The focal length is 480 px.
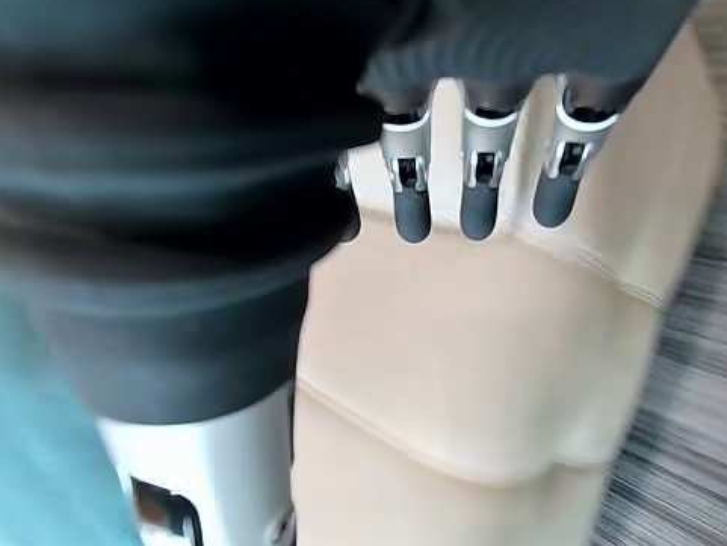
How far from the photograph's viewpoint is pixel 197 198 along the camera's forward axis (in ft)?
0.173

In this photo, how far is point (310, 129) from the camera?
0.059m

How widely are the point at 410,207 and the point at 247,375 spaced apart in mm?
152

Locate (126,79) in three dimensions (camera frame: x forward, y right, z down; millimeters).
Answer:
(46, -21, -17)

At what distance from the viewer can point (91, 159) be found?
0.157 ft

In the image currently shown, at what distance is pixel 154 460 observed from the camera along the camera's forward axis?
0.226 ft

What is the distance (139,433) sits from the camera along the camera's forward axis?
0.217 feet

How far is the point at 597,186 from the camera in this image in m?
0.329

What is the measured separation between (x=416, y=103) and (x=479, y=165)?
41 mm

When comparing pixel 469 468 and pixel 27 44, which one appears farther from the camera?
pixel 469 468

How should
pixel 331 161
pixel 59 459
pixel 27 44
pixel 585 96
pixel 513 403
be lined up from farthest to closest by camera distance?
pixel 59 459 > pixel 513 403 > pixel 585 96 > pixel 331 161 > pixel 27 44

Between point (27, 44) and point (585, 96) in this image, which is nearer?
point (27, 44)

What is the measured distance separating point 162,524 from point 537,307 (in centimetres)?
27.0

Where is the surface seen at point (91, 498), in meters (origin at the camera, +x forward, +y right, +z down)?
(0.516, -0.299, 0.248)

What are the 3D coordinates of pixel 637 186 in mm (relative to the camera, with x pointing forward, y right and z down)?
(368, 210, -65)

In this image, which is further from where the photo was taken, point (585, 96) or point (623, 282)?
point (623, 282)

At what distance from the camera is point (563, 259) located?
319 millimetres

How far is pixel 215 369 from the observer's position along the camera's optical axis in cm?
6.2

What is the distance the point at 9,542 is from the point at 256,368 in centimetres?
73.8

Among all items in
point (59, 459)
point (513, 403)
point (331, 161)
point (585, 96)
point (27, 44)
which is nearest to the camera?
point (27, 44)

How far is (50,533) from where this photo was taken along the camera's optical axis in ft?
1.795

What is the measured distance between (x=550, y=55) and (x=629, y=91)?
5.6 centimetres

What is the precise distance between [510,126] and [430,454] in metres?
0.254
